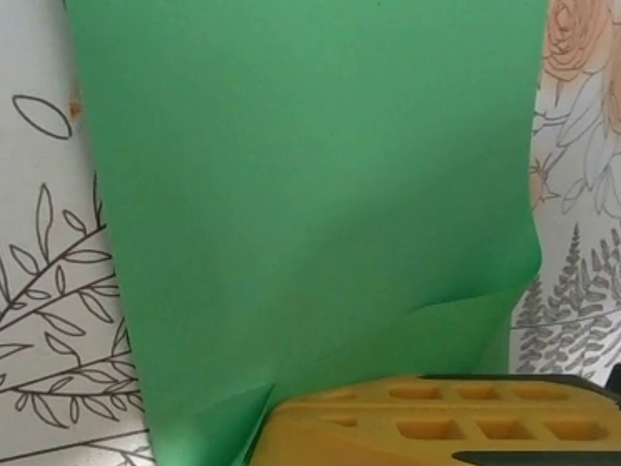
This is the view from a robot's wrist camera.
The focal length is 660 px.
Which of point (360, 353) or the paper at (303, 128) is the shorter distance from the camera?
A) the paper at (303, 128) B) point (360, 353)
A) the paper at (303, 128)
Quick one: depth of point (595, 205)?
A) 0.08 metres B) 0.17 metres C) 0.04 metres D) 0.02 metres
B) 0.17 metres
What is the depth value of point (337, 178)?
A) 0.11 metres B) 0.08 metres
A) 0.11 metres
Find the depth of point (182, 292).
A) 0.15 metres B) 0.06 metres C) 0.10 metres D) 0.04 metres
C) 0.10 metres
